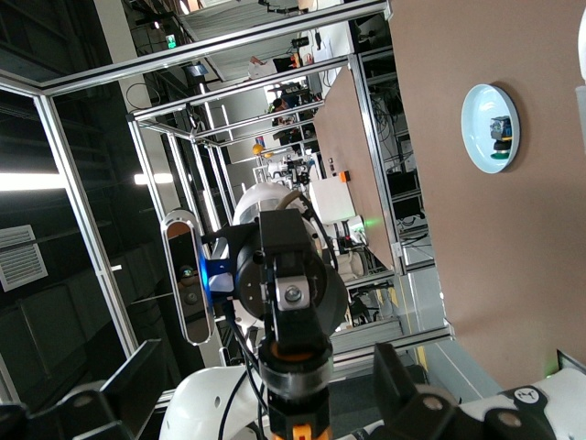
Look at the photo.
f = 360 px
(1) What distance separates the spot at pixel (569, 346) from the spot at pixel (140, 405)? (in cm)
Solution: 81.1 centimetres
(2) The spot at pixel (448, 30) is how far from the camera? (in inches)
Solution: 32.2 inches
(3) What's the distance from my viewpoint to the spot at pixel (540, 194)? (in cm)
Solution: 64.6 centimetres
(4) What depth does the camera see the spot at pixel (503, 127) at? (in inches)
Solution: 26.8 inches
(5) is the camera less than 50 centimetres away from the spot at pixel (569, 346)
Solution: no
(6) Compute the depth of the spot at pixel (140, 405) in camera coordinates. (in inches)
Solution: 4.9 inches
